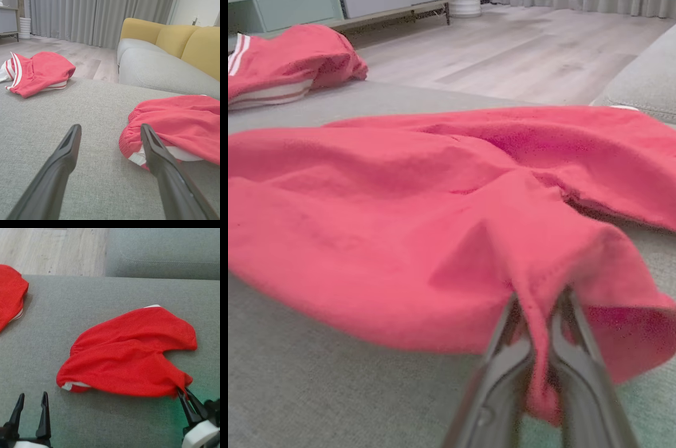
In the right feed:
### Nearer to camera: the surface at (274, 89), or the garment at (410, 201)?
The garment at (410, 201)

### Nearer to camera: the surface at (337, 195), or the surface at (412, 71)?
The surface at (337, 195)

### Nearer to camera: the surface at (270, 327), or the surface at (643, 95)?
The surface at (270, 327)

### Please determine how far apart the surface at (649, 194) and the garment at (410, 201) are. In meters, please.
0.123 m

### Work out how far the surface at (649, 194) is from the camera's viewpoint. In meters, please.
0.194 m

